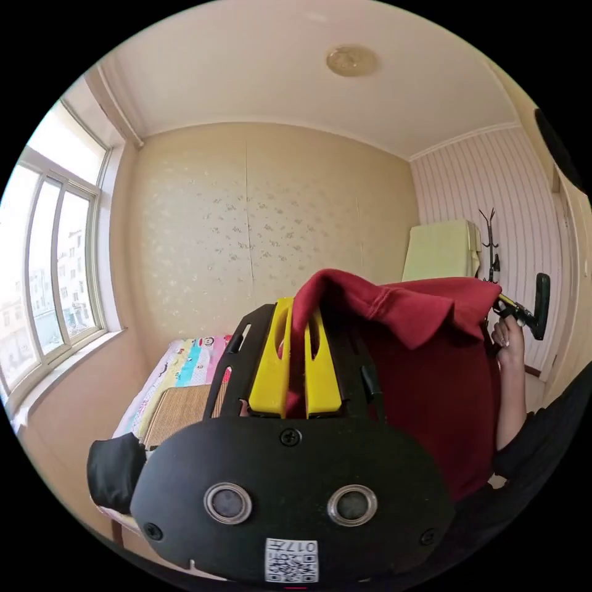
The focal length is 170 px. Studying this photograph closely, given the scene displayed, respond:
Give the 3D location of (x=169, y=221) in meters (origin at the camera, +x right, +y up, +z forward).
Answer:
(-1.423, 0.908, 1.477)

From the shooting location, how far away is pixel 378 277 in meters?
2.320

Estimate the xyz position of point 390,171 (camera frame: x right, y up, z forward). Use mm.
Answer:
(1488, 2153, 2109)

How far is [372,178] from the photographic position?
204.8 cm

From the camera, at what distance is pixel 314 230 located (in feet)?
6.421

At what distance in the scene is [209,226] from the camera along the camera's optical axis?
162.8 cm

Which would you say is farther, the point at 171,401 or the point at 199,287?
the point at 199,287

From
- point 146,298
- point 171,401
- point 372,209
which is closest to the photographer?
point 171,401

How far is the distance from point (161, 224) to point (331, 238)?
2018mm

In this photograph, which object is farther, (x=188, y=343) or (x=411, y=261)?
(x=411, y=261)

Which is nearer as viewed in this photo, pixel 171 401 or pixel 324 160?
pixel 171 401

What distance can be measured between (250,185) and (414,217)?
8.617 ft

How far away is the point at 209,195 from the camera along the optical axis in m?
1.552

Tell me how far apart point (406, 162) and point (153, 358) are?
5.033m

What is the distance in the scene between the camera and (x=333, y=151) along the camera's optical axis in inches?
72.14

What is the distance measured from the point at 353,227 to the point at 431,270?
1.285m

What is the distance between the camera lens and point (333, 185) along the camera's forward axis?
1.920 meters

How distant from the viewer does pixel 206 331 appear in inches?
71.23

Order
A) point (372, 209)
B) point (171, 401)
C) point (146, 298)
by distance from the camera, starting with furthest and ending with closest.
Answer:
point (372, 209) → point (146, 298) → point (171, 401)

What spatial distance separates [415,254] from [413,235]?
13.24 inches

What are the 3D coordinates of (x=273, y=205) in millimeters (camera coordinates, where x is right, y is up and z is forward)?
(-287, 1106, 1779)

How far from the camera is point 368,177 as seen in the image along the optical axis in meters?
2.030

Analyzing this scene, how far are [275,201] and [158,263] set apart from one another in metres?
1.486
